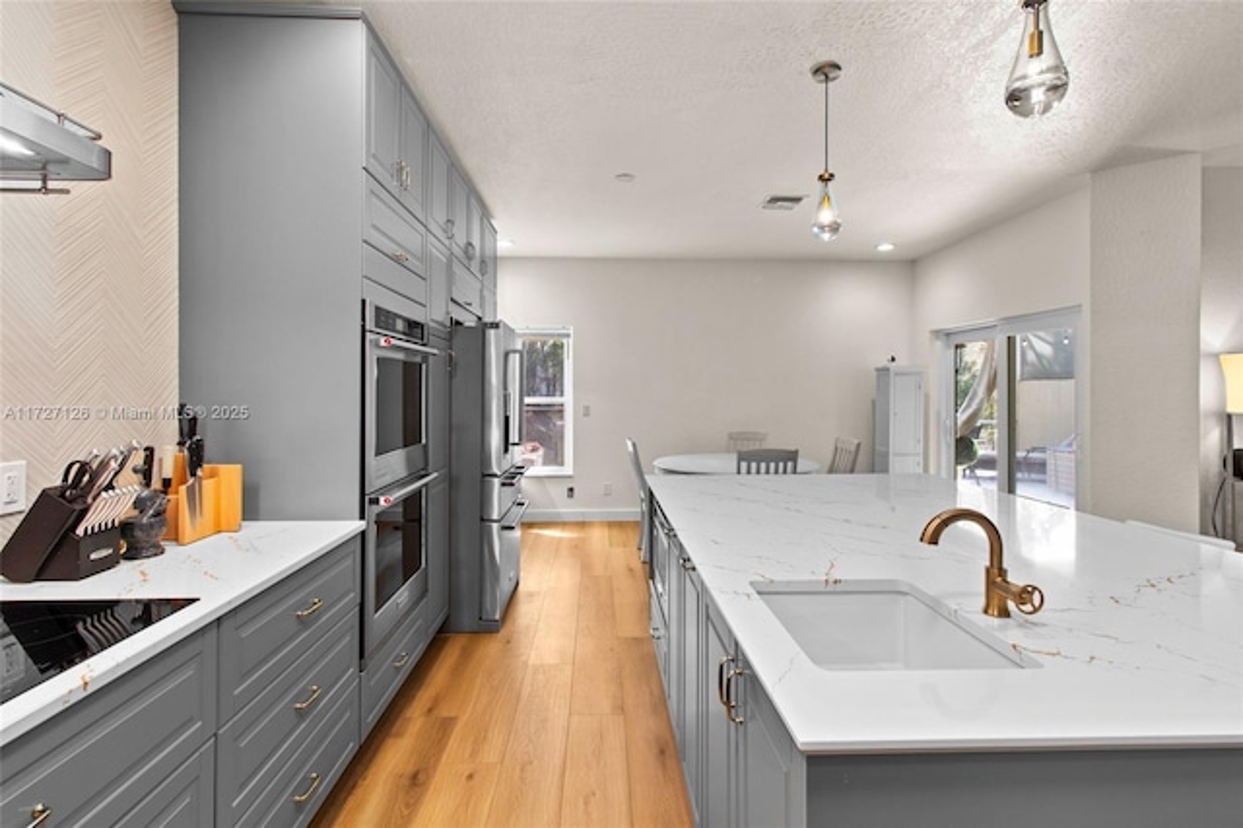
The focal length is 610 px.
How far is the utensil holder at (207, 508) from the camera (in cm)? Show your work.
Endpoints: (205, 464), (205, 538)
Real size: about 21.8 cm
Apparent size = 538 - 464 = 74 px
Distance from the camera = focal length * real size / apparent size = 610 * 21.8 / 74 = 179.7 cm
